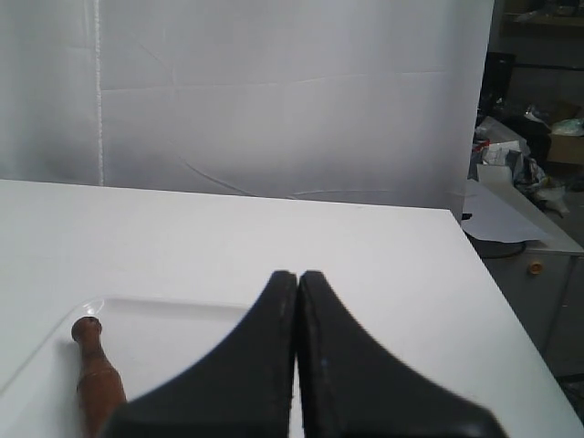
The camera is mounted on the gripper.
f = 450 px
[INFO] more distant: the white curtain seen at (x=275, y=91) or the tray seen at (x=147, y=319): The white curtain
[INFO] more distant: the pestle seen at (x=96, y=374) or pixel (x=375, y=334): Pixel (x=375, y=334)
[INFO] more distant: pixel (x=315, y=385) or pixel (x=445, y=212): Pixel (x=445, y=212)
